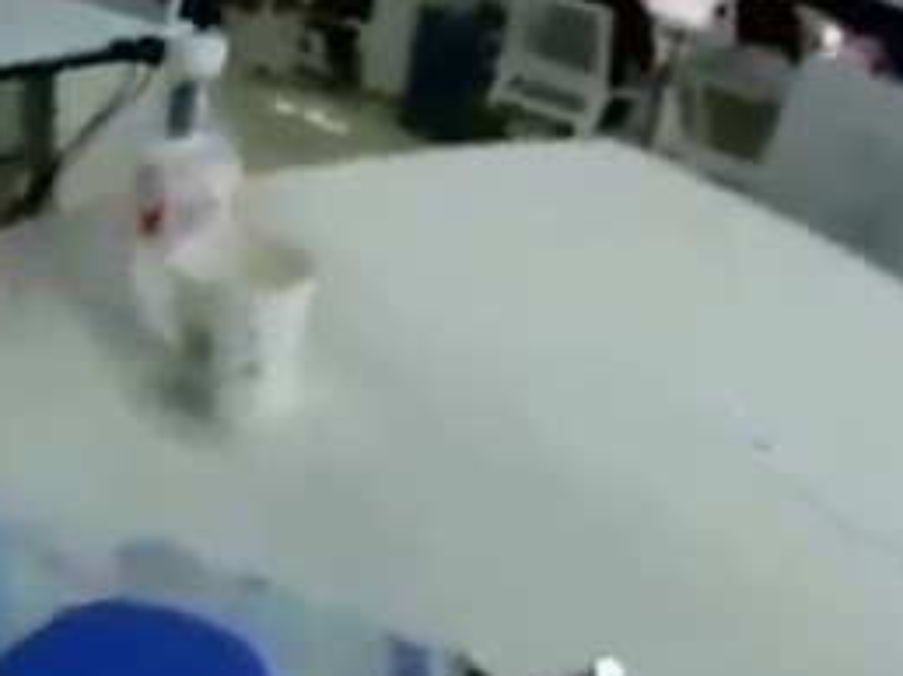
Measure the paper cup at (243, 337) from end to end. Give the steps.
Real size ≈ 10.3 cm
Edge pixels: (243, 225), (243, 422)
Size in the image = 422 − 225 = 197 px
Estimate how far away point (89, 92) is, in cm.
152.9
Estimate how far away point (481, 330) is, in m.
0.497
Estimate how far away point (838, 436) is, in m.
0.471
